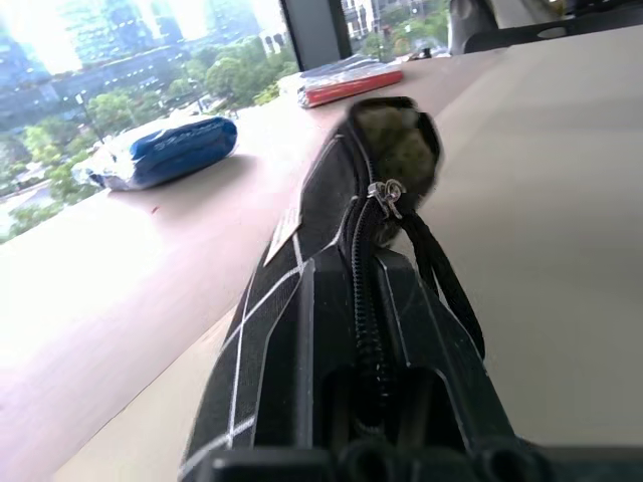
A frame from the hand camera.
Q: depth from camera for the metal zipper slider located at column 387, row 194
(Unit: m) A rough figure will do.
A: Along the camera's viewing axis, the metal zipper slider located at column 387, row 194 is 0.11 meters out.
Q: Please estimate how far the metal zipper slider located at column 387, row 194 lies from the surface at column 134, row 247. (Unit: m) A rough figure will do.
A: Between the metal zipper slider located at column 387, row 194 and the surface at column 134, row 247, the distance is 0.33 meters.
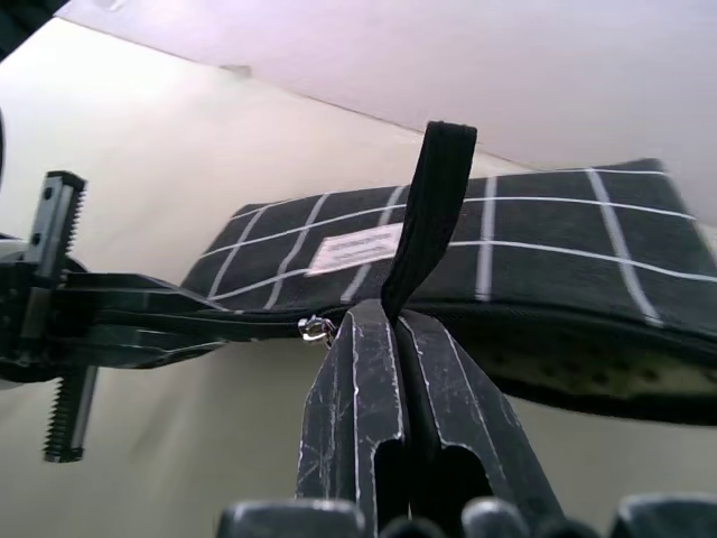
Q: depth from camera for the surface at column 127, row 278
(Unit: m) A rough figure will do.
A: Along the camera's viewing axis, the surface at column 127, row 278 is 0.17 meters out.
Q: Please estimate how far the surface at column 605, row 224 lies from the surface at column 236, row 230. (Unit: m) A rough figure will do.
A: Between the surface at column 605, row 224 and the surface at column 236, row 230, the distance is 0.17 meters.
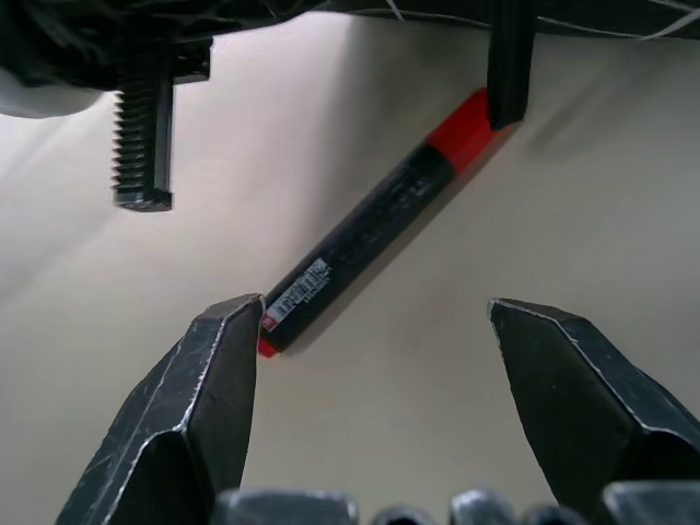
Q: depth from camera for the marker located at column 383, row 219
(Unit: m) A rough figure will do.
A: Along the camera's viewing axis, the marker located at column 383, row 219 is 0.15 meters out.
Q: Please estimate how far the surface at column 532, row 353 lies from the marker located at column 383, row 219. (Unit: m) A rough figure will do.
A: Between the surface at column 532, row 353 and the marker located at column 383, row 219, the distance is 0.08 meters.
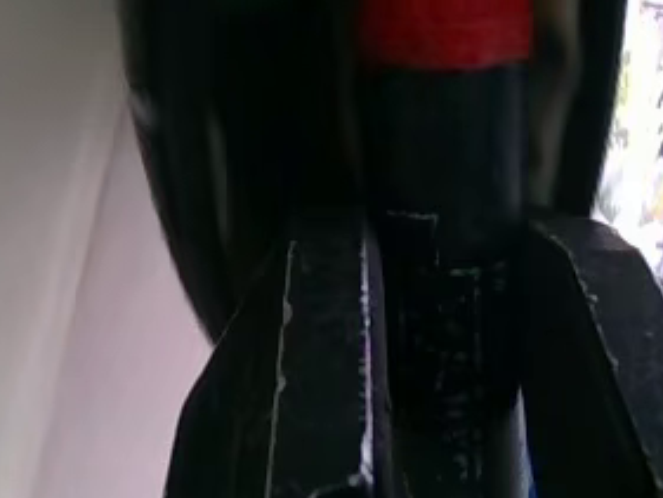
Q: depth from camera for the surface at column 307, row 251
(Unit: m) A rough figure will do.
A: Along the camera's viewing axis, the surface at column 307, row 251 is 0.08 meters out.
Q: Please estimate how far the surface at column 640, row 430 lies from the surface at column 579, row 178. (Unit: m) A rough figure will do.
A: Between the surface at column 640, row 430 and the surface at column 579, row 178, the distance is 0.04 meters.
